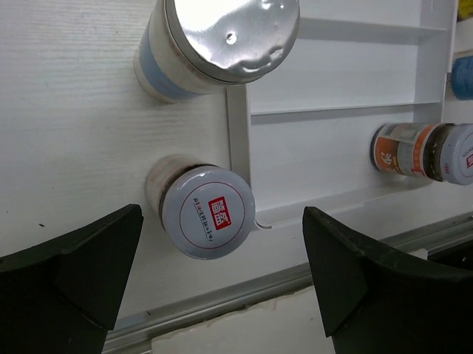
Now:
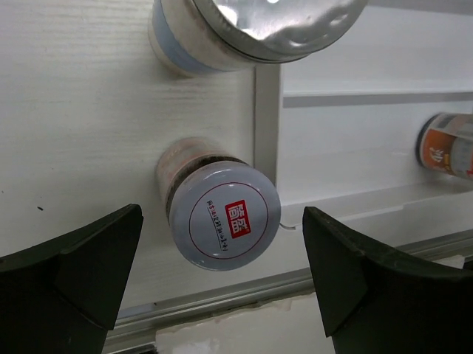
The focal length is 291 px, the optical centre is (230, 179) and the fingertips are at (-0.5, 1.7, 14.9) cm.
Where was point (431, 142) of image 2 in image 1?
[381, 148]
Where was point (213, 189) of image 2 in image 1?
[198, 188]
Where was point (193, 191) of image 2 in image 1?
[181, 191]
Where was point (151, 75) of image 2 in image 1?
[137, 103]
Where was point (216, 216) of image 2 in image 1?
[201, 211]
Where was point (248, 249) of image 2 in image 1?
[230, 239]
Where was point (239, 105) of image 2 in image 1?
[215, 124]
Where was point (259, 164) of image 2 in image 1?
[235, 174]
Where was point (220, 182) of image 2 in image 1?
[203, 182]
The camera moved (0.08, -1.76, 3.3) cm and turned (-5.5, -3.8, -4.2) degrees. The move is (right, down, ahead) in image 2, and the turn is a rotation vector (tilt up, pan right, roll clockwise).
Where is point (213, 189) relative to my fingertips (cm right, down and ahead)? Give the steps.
In image 1: (198, 188)
Lens distortion: small
Corrected for the turn = (198, 188) rotated by (5.5, 3.8, 4.2) degrees = (218, 158)
Parallax in y = 158 - 189 = -31 px
Pixels from centre = 158 - 179 = -21 px
Depth = (focal length * move down - pixels from centre * move ahead) / parallax = (291 * (-1.76) - (-21) * 3.3) / (-31) = (-512.16 - (-69.3)) / (-31) = -442.86 / (-31) = 14.3 cm
Right of the camera = (x - centre x) * depth / focal length = (213 - 230) * 14.3 / 291 = -0.8 cm
Down from the camera = (y - centre y) * depth / focal length = (189 - 179) * 14.3 / 291 = 0.5 cm
Offset = (right, down, depth) - fingertips = (-0.8, 0.5, 14.3) - (-0.5, 1.7, 14.9) = (-0.3, -1.2, -0.6) cm
Between the fingers? maybe
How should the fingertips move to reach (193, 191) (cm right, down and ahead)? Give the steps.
In image 1: (181, 191)
Lens distortion: small
Corrected for the turn = (181, 191) rotated by (5.5, 3.8, 4.2) degrees = (201, 160)
Parallax in y = 160 - 191 = -31 px
Pixels from centre = 160 - 179 = -19 px
Depth = (focal length * move down - pixels from centre * move ahead) / parallax = (291 * (-1.76) - (-19) * 3.3) / (-31) = (-512.16 - (-62.7)) / (-31) = -449.46 / (-31) = 14.5 cm
Right of the camera = (x - centre x) * depth / focal length = (193 - 230) * 14.5 / 291 = -1.8 cm
Down from the camera = (y - centre y) * depth / focal length = (191 - 179) * 14.5 / 291 = 0.6 cm
Offset = (right, down, depth) - fingertips = (-1.8, 0.6, 14.5) - (-0.5, 1.7, 14.9) = (-1.3, -1.1, -0.4) cm
Between the fingers? maybe
